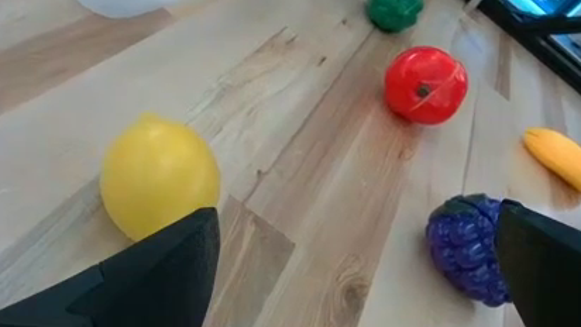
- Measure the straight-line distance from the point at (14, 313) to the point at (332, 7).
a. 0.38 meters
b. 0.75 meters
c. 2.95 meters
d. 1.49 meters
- a
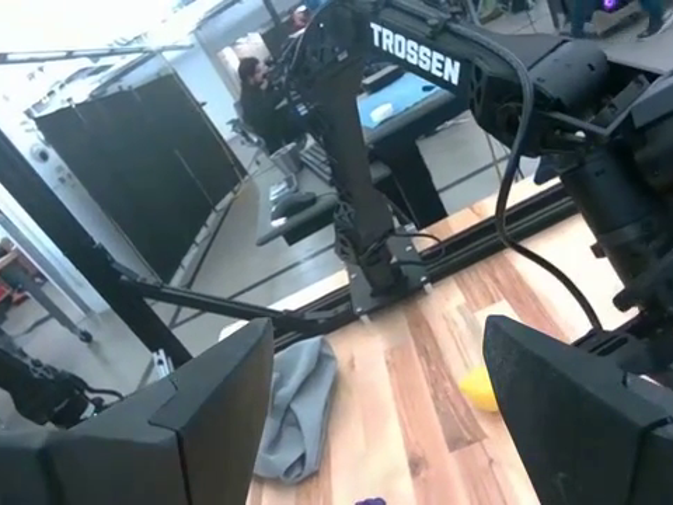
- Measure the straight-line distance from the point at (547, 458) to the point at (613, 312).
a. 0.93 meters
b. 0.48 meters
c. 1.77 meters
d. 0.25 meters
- b
